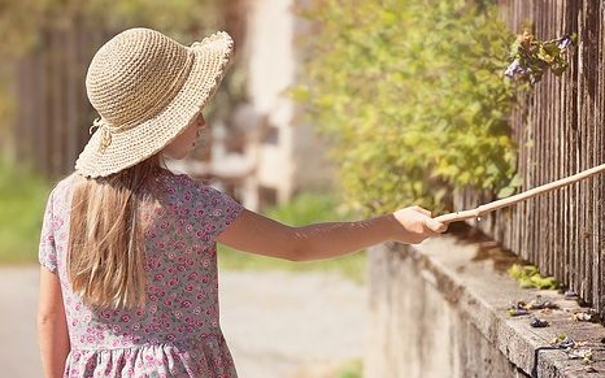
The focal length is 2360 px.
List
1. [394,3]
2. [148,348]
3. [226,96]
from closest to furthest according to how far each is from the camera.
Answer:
[148,348] < [394,3] < [226,96]

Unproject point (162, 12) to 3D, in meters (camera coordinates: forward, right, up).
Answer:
(28.48, -1.68, 2.13)

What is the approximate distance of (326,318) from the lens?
14.6 m

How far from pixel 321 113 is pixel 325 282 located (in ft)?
20.6

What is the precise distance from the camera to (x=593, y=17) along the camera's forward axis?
237 inches

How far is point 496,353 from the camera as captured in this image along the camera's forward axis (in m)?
6.48

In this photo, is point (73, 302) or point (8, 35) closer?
point (73, 302)

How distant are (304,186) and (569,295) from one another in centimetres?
1507

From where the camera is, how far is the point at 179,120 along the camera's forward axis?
5.38m

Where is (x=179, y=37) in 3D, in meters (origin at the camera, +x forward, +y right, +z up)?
(24.39, -1.27, 1.57)

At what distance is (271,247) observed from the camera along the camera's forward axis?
5441mm

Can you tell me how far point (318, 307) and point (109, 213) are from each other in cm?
992

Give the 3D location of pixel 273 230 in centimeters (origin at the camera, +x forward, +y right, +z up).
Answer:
(543, -7, -10)

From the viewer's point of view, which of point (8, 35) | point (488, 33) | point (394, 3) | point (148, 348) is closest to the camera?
point (148, 348)

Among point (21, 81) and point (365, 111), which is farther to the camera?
point (21, 81)

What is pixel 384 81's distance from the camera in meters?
9.01

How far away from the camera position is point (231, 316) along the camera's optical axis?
14718mm

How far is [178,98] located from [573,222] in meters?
1.36

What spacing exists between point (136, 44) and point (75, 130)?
64.5 ft

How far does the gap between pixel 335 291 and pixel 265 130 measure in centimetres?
655

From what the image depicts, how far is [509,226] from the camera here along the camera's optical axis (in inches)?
300

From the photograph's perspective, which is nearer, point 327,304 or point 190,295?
point 190,295

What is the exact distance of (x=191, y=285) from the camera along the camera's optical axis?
5.45m
